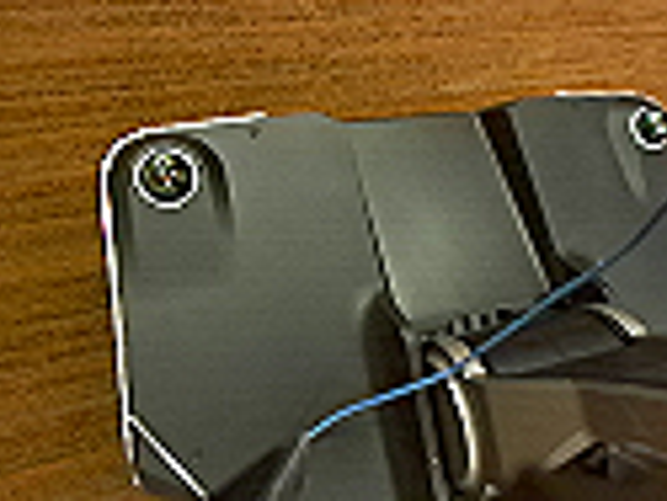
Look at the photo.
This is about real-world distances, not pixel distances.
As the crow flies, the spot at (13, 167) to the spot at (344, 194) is 494mm.
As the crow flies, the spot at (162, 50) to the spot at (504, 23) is 609mm.
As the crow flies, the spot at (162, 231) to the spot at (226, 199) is 61mm.
